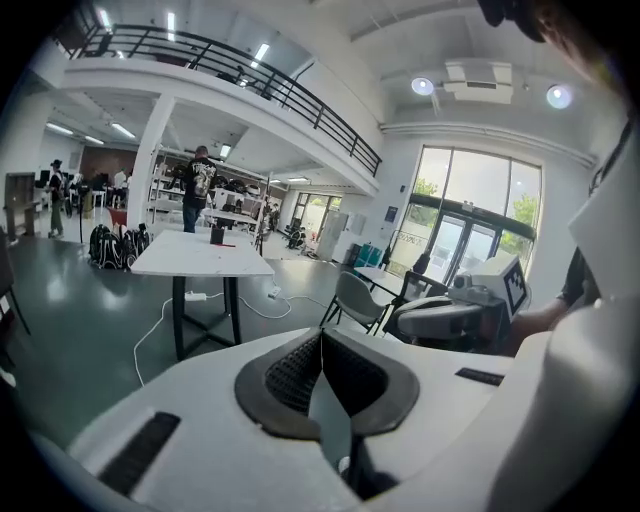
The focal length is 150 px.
Question: Guess how far the spot at (279, 139) is from the lens. [cm]
Answer: Roughly 237 centimetres from the viewpoint.

Question: Need depth of the spot at (380, 220) from the camera. [cm]
Answer: 442 centimetres.

Question: Find the depth of the spot at (249, 329). [cm]
Answer: Looks like 123 centimetres.

Question: For this image, determine the depth of the spot at (250, 152). [cm]
Answer: Somewhere near 387 centimetres.

Question: What is the distance between the camera and the spot at (287, 222) in cm?
Answer: It's roughly 633 centimetres from the lens.

Question: Depth check: which is nearer the camera, the spot at (222, 152) or the spot at (295, 191)?
Answer: The spot at (222, 152) is closer.

Question: Estimate, in the real 3D scene, the distance from the spot at (279, 139) to the spot at (222, 152). [cm]
Answer: Estimated: 209 centimetres.

Question: Work out how far the spot at (249, 329) is from the spot at (295, 191). [cm]
Answer: Close to 609 centimetres.

